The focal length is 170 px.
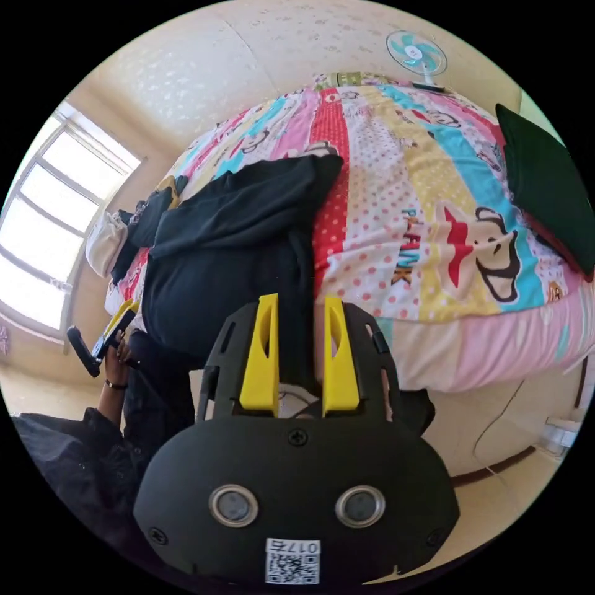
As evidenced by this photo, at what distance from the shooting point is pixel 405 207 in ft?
0.649

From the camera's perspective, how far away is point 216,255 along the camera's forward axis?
284 mm

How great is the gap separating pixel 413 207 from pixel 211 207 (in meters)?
0.394

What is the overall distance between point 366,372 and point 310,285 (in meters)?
0.144

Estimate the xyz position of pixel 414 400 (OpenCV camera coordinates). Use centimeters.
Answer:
(14.4, 11.5, 15.9)

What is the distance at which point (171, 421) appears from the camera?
35.4 cm

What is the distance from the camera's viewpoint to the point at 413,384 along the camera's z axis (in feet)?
0.502

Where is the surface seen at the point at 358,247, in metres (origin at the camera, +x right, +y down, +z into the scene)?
(0.074, -0.064, 0.187)

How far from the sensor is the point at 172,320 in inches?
12.27

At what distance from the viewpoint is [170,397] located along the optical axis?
399 mm

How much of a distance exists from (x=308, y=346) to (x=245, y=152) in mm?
651

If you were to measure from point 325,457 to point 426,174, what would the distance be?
15.52 inches

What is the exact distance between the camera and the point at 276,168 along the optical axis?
30.0 centimetres

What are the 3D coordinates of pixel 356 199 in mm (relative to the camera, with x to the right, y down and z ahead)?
(95, -158, 230)

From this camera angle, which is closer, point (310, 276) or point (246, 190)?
point (310, 276)

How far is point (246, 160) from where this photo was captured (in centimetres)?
43.1

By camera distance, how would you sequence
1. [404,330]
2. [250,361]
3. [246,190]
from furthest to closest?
[246,190]
[404,330]
[250,361]

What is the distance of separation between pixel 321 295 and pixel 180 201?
2.297 feet

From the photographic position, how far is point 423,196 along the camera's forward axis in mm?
194

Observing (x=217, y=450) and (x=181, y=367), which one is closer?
(x=217, y=450)

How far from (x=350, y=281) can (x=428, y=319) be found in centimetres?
9.5

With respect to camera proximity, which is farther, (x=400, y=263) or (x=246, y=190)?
(x=246, y=190)

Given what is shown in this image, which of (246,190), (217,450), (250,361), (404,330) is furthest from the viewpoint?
(246,190)
